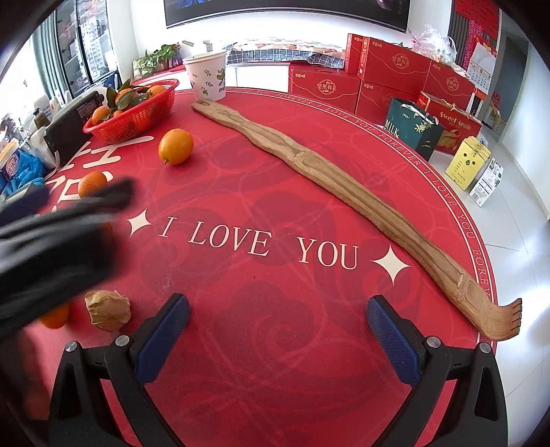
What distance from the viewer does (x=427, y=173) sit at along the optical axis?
0.614 ft

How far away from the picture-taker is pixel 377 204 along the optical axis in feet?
0.477

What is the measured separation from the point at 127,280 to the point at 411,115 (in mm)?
1178

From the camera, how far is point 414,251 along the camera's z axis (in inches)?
4.93

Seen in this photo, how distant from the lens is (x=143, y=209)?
155mm

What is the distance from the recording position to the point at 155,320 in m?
0.079

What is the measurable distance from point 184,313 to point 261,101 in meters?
0.299

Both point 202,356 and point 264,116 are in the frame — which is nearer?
point 202,356

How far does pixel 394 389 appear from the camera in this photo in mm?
82

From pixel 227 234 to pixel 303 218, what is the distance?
0.178 ft

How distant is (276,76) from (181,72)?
738 mm

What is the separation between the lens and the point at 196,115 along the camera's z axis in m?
0.254

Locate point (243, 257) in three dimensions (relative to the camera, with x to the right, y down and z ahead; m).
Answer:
(-0.021, 0.014, 0.131)

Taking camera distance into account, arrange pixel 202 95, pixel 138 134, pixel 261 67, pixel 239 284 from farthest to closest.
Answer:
pixel 261 67, pixel 202 95, pixel 138 134, pixel 239 284

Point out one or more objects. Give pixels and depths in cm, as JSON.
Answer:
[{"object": "papery dried husk", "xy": [108, 309], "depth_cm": 8.8}, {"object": "long wooden back scratcher", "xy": [344, 192], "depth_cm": 15.2}, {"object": "paper cup", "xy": [206, 79], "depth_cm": 24.5}, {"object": "yellow-orange fruit", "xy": [176, 146], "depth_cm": 16.8}, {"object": "red tablecloth", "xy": [275, 344], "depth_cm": 10.2}]

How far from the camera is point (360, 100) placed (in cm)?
100.4

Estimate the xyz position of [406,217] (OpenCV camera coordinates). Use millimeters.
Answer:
(106, -14, 150)

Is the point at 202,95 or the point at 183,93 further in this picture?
the point at 183,93
